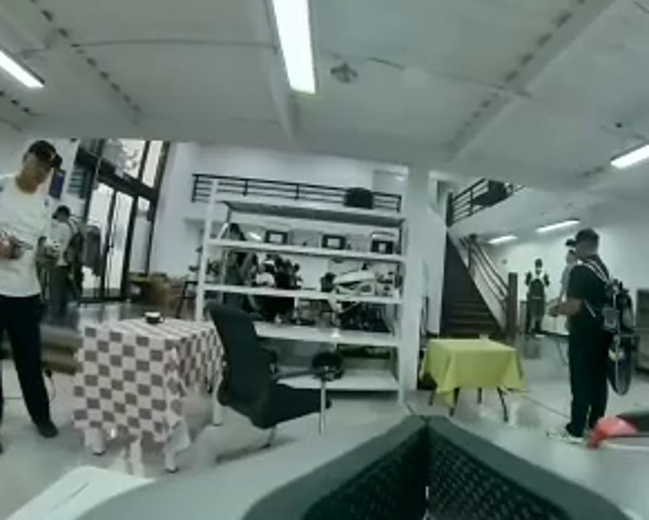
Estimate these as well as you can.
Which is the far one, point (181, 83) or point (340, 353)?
point (340, 353)

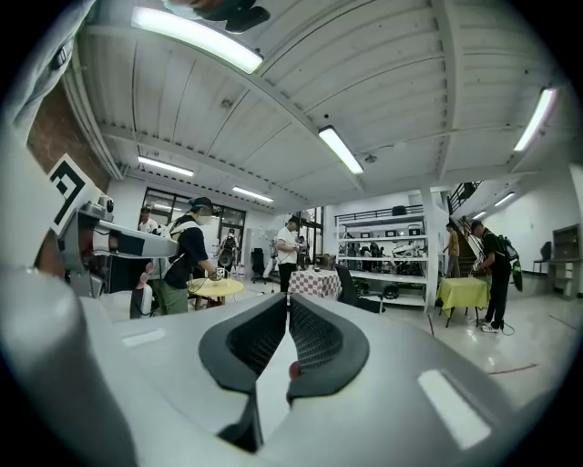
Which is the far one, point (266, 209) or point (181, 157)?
point (266, 209)

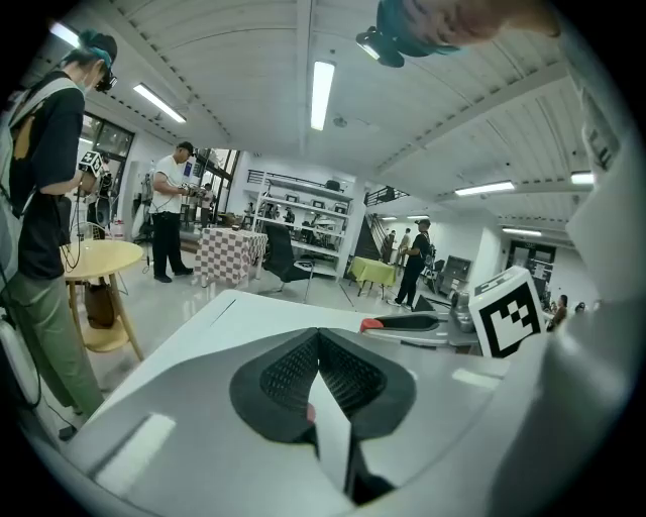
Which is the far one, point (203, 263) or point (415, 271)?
point (415, 271)

